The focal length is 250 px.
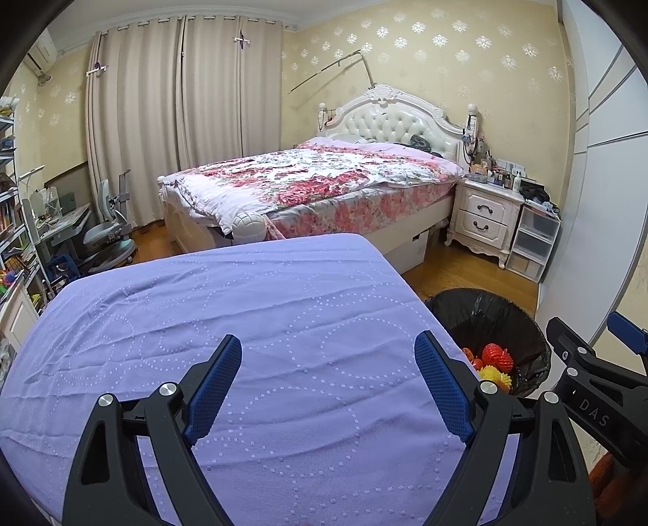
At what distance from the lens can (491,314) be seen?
1.398 ft

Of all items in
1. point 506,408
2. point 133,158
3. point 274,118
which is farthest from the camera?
point 274,118

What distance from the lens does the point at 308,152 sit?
2.011 m

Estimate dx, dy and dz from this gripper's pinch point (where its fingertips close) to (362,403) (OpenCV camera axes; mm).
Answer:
(32, 83, 69)

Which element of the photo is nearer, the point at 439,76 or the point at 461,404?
the point at 461,404

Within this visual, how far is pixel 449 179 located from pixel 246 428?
1652 mm

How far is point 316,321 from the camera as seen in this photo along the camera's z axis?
293mm

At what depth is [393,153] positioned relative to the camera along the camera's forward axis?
1.729 m

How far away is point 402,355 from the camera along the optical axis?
0.242 m

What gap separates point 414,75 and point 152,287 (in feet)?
8.468

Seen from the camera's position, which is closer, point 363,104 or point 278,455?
point 278,455

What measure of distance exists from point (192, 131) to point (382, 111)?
204.2 centimetres

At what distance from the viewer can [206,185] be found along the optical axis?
945mm

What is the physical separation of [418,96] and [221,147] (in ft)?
7.278

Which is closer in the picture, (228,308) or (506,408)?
(506,408)

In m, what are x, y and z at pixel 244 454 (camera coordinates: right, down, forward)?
(-0.068, 0.149, 0.154)

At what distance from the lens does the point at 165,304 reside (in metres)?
0.313

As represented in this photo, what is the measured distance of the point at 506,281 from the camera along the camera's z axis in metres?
1.399

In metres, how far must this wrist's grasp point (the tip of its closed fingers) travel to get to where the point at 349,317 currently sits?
0.169

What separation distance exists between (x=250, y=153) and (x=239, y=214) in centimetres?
265.7

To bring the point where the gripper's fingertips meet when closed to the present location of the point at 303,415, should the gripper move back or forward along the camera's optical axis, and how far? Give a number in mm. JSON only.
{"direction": "forward", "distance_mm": 60}

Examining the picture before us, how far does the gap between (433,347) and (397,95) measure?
252.8 centimetres

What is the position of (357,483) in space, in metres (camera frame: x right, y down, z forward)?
(0.023, 0.160, 0.136)

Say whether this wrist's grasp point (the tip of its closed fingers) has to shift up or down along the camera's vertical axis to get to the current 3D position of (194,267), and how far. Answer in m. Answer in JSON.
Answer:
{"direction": "up", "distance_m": 0.042}

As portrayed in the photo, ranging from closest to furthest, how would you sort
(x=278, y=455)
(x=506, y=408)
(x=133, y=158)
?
(x=506, y=408) → (x=278, y=455) → (x=133, y=158)

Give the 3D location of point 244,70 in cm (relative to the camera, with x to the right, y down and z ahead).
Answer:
(-100.5, -243.9, 214.1)

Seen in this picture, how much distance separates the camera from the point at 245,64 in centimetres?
210.6
